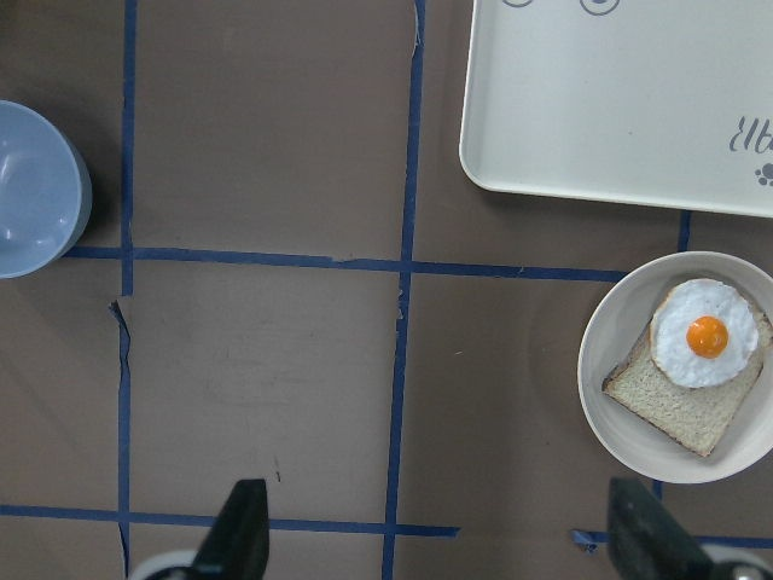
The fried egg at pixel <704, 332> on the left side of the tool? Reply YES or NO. NO
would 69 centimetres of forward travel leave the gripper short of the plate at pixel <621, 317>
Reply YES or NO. NO
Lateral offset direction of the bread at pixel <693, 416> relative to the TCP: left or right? right
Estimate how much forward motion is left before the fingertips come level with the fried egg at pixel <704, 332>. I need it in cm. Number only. 30.4
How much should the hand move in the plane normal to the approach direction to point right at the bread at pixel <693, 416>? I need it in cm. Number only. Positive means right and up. 24.6, -8.5
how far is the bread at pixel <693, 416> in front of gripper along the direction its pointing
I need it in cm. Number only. 31.5
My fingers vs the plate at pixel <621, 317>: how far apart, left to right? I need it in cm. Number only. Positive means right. 18.6
